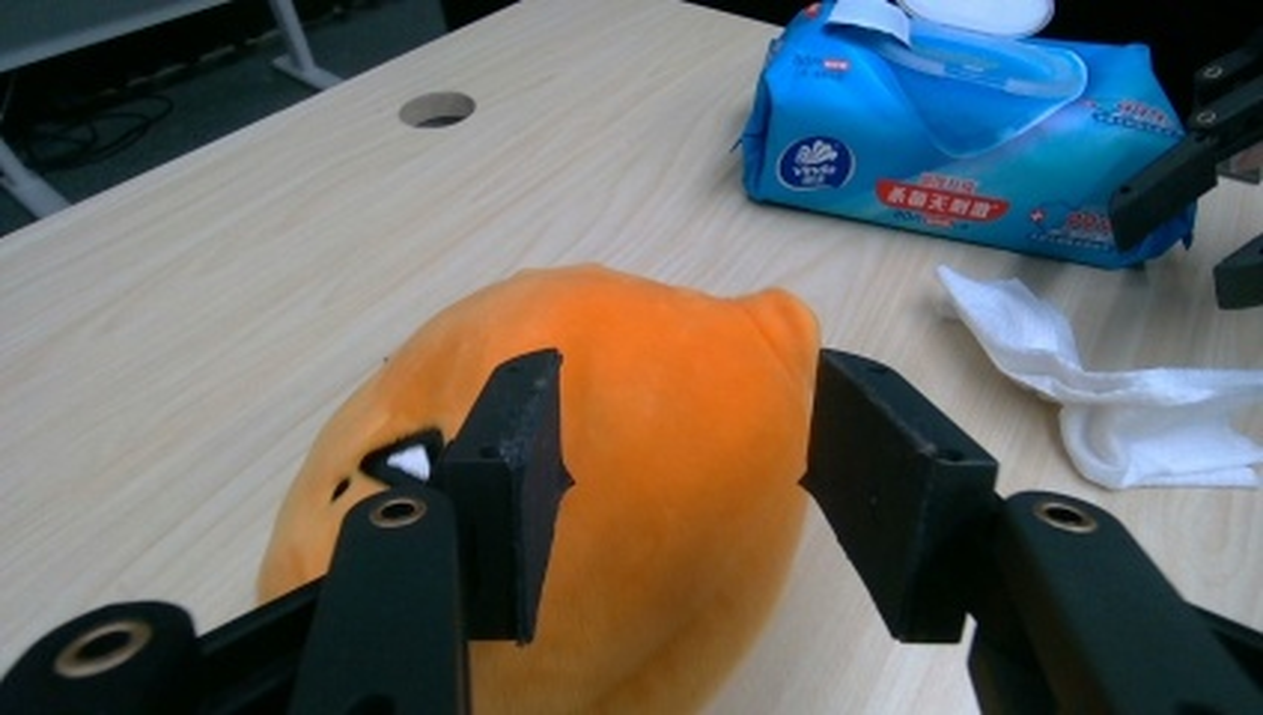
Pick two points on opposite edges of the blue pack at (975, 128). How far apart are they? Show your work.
Physical size ≈ 10.1 cm
Edge pixels: (959, 239), (989, 38)
Apparent size = √((989 − 959)² + (239 − 38)²) = 203 px
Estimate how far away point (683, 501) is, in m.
0.14
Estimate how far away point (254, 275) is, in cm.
31.7
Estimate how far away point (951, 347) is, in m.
0.28
